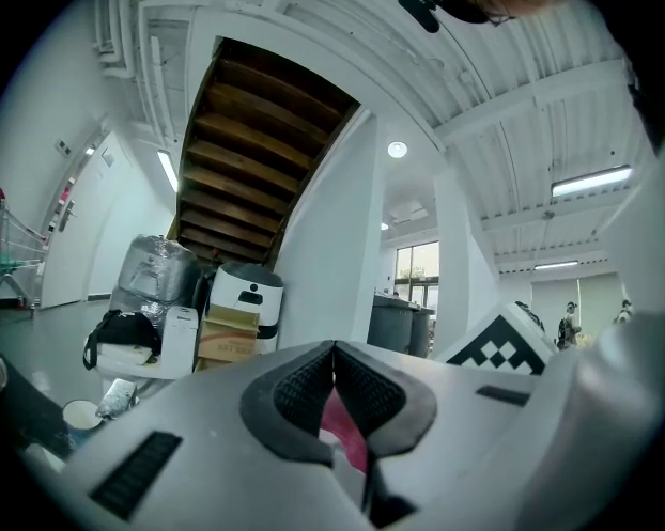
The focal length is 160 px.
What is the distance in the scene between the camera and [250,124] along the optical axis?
104.4 centimetres

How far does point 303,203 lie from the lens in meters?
1.95

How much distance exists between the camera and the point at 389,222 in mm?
6741

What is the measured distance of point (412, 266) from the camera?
7286 mm

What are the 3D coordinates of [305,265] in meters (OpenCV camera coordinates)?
(-0.215, 0.000, 1.258)

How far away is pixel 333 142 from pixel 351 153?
233mm

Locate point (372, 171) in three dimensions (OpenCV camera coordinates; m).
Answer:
(0.229, -0.539, 0.827)

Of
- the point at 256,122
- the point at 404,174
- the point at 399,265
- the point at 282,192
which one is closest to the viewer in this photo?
the point at 256,122

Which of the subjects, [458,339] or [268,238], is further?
[268,238]

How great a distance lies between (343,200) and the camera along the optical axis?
3.335ft

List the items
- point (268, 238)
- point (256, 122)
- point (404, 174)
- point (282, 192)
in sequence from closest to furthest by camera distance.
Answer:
1. point (256, 122)
2. point (282, 192)
3. point (268, 238)
4. point (404, 174)

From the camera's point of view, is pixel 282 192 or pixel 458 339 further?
pixel 282 192

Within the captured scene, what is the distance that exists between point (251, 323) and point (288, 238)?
1.35m

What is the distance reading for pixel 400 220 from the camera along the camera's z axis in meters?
6.53

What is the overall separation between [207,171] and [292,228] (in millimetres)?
1178

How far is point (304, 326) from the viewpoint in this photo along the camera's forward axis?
981 mm

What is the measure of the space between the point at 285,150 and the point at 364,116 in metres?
0.81

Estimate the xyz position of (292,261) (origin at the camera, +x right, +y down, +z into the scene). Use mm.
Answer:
(-403, -43, 1591)

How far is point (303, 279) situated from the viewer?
1.21 m

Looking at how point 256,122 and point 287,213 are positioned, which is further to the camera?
point 287,213

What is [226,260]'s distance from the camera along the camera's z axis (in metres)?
1.95

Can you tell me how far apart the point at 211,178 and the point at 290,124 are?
93.8 centimetres

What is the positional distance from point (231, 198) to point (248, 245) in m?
0.69
